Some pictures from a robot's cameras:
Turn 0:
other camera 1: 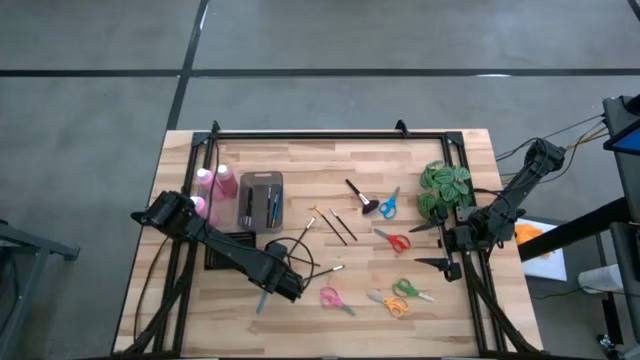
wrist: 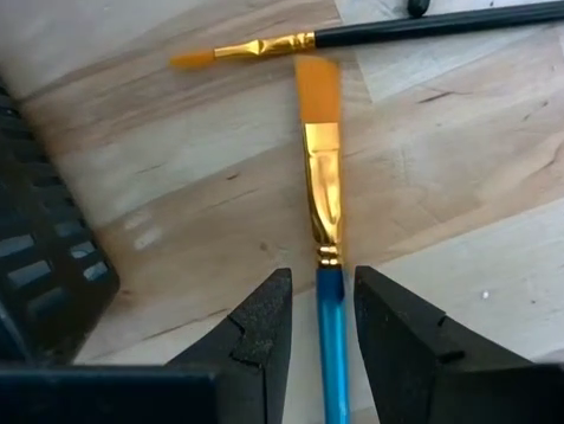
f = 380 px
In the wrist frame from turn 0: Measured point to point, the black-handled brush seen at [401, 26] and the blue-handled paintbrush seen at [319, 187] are 4cm apart.
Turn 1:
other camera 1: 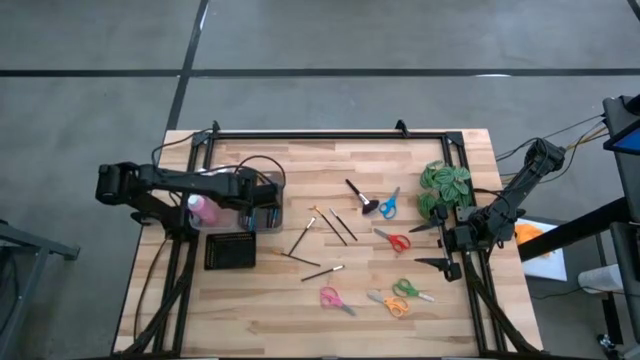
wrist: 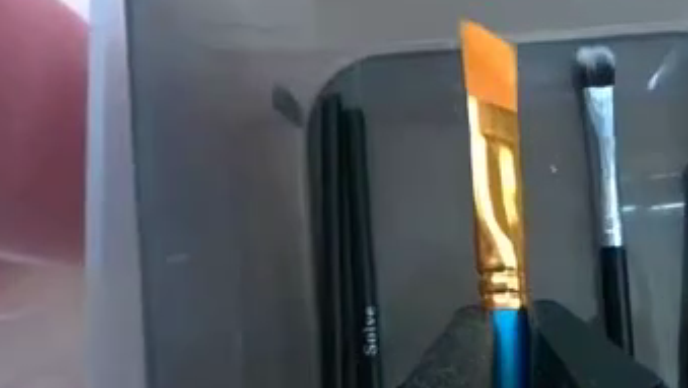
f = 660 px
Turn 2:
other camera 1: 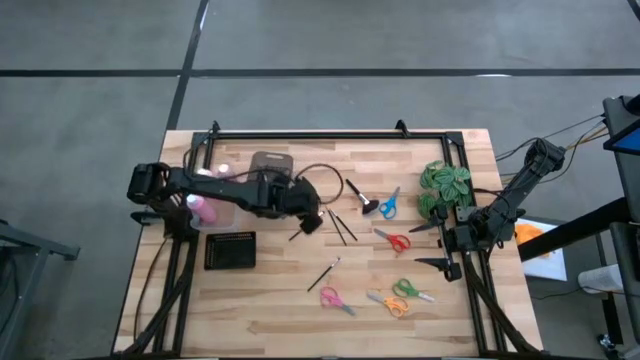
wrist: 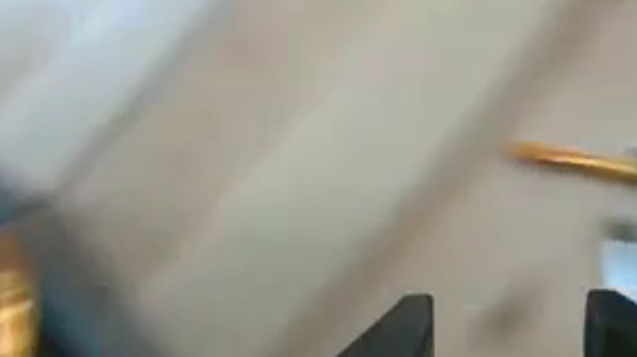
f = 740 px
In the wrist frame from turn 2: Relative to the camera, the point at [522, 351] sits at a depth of 20cm.
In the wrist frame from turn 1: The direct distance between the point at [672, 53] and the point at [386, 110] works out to 8cm.
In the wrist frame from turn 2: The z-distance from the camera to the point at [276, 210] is 24cm.
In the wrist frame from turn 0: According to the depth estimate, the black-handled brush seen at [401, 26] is 9cm from the camera.
